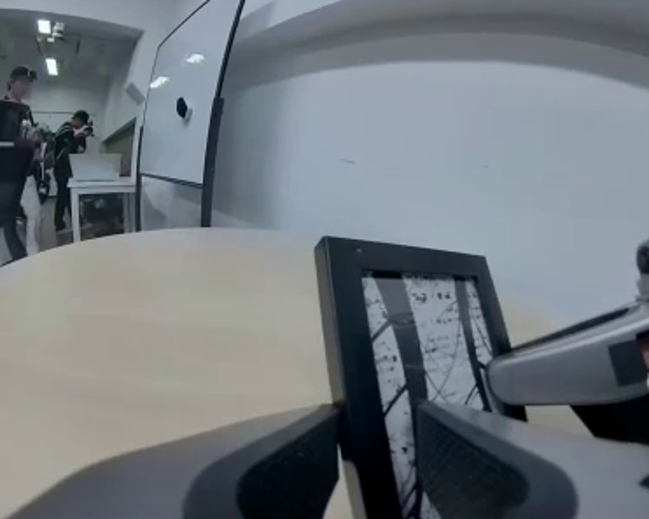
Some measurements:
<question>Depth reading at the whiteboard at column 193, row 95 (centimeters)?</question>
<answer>about 104.2 cm</answer>
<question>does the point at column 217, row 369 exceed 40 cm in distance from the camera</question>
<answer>no</answer>
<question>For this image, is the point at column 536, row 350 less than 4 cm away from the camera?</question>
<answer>no</answer>
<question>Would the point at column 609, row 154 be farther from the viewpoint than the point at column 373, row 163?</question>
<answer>no</answer>
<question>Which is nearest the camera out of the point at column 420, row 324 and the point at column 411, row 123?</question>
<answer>the point at column 420, row 324</answer>
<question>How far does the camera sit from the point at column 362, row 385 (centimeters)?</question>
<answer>about 10.3 cm</answer>
